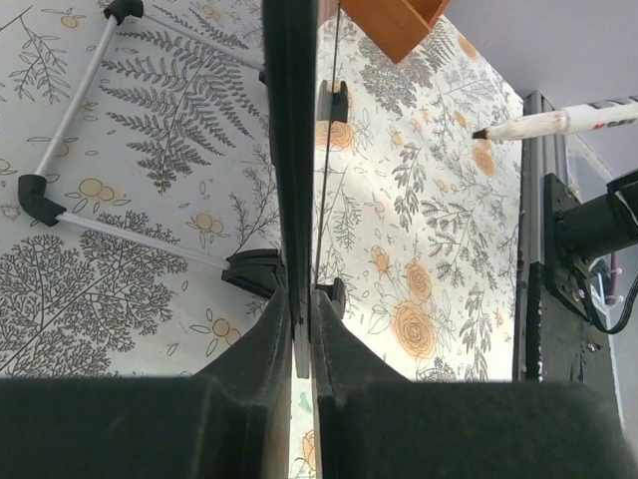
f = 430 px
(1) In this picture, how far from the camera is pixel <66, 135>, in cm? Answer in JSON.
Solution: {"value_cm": 21.4}
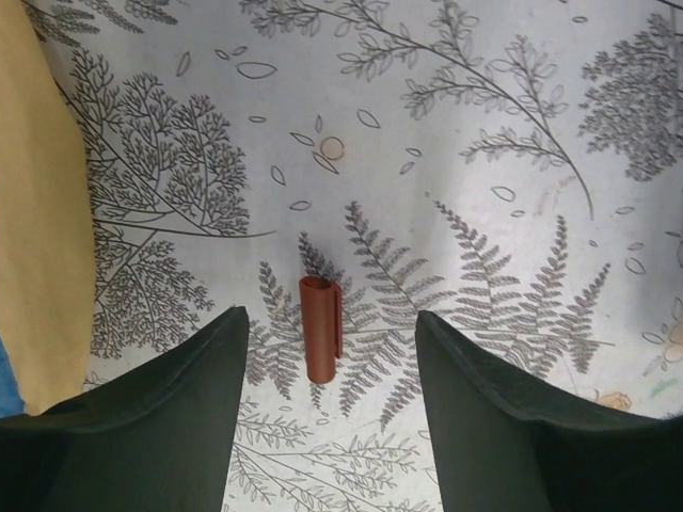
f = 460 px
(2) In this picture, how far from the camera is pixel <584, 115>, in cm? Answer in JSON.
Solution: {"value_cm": 14.2}
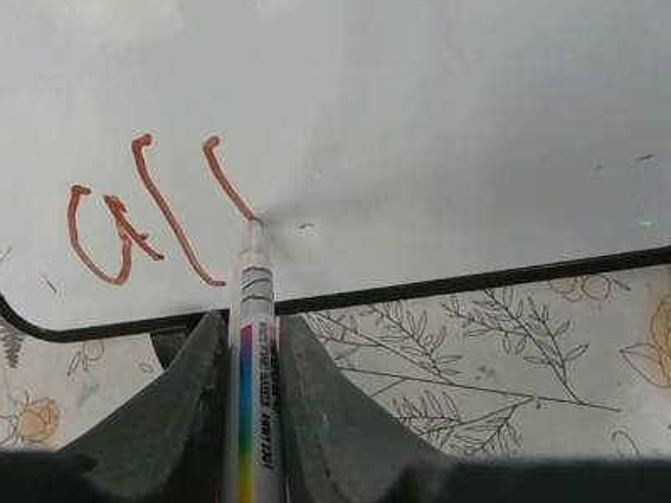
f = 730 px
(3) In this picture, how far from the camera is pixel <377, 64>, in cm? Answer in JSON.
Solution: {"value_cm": 18.2}
